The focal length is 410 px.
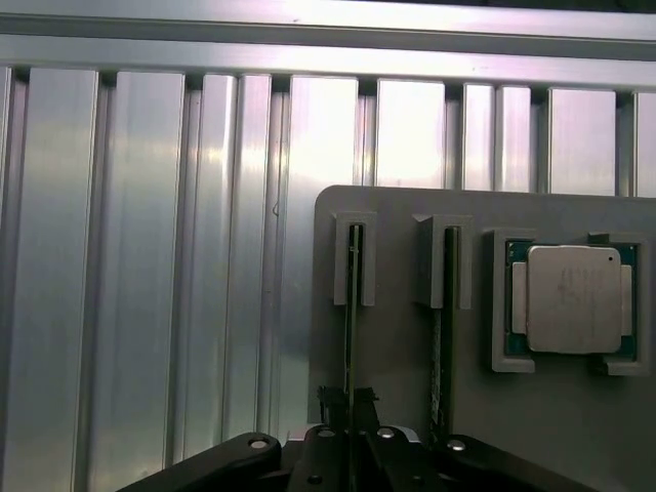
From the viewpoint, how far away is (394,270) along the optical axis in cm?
17.4

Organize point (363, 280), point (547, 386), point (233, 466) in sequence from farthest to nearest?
point (547, 386) > point (363, 280) > point (233, 466)

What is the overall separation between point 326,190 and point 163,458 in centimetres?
13.7

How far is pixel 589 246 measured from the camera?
0.534 feet

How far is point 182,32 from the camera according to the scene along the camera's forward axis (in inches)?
7.31

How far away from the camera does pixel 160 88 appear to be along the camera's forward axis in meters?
0.183

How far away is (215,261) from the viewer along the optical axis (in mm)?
180

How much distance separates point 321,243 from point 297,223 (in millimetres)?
14

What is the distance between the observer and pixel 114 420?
0.176 m

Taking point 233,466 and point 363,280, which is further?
point 363,280

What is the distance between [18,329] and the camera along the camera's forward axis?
0.583ft

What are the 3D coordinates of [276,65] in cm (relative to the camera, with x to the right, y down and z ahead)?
(-2.3, -8.5, 18.4)

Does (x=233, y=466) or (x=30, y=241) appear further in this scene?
(x=30, y=241)

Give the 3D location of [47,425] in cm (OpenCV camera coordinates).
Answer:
(-12.3, 7.7, 17.6)

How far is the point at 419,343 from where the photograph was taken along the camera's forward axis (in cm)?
17.2

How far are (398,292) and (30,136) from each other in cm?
17.9

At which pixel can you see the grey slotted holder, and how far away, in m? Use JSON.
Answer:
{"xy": [400, 347], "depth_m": 0.172}

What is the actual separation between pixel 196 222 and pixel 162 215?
1.5 cm

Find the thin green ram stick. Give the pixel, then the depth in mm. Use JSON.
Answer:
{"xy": [353, 306], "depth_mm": 150}
